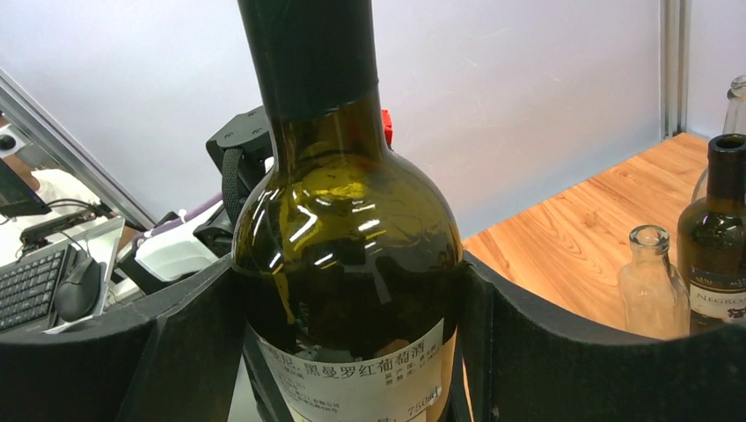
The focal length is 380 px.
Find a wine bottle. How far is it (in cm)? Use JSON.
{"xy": [348, 254], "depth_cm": 10.2}
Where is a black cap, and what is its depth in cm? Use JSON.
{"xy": [311, 46], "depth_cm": 8.6}
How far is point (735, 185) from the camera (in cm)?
35.3
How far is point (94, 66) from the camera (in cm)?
56.6
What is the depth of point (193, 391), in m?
0.09
